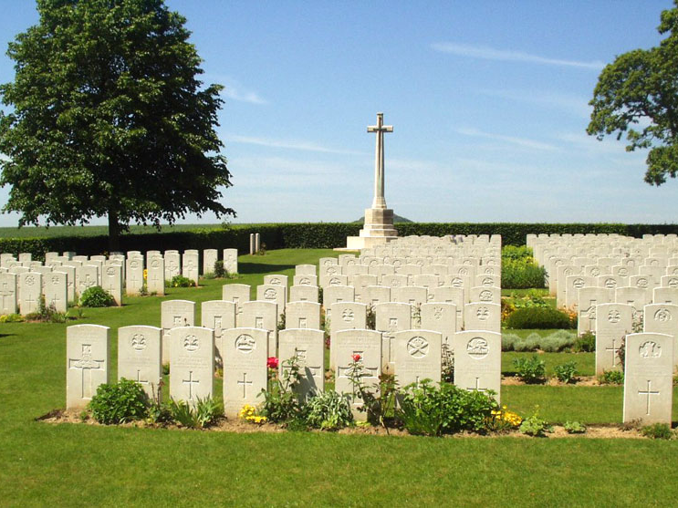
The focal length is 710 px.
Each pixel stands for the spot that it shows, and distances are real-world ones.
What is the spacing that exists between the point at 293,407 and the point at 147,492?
95.5 inches

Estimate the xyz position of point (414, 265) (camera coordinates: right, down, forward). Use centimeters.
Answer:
(190, 30, 1780)

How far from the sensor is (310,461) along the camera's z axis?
7176mm

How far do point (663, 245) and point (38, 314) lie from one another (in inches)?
863

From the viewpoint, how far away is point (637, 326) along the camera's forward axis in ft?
36.5

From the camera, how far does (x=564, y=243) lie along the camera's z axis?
1210 inches

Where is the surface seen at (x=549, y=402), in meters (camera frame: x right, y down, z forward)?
(2.82, 1.99, 9.49)

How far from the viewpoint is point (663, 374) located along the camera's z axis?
818 centimetres

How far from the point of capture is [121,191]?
28854 millimetres

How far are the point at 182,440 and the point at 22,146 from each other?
23.9 m

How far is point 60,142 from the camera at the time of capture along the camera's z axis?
93.0 feet

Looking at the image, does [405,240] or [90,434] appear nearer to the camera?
[90,434]

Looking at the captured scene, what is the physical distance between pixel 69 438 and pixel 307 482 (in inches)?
119

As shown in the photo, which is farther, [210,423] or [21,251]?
[21,251]

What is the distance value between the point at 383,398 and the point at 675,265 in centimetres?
1229

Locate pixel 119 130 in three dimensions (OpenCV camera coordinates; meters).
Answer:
(-8.69, -4.89, 28.12)

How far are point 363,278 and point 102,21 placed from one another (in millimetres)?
18963

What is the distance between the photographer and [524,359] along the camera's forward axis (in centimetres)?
1097

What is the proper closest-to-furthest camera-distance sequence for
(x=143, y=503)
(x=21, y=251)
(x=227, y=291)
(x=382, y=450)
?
(x=143, y=503)
(x=382, y=450)
(x=227, y=291)
(x=21, y=251)

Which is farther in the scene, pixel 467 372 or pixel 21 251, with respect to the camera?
pixel 21 251

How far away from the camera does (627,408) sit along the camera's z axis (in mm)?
8244

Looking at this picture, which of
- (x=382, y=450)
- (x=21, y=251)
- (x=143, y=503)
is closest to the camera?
(x=143, y=503)

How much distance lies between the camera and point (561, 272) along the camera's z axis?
18.4 meters
